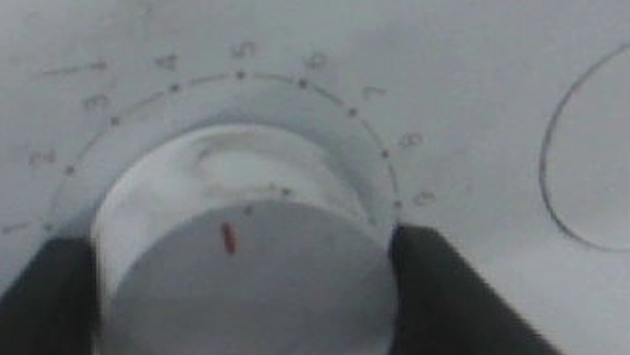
Q: How far apart are the jaw tips and the numbered dial?
A: approximately 0.6 in
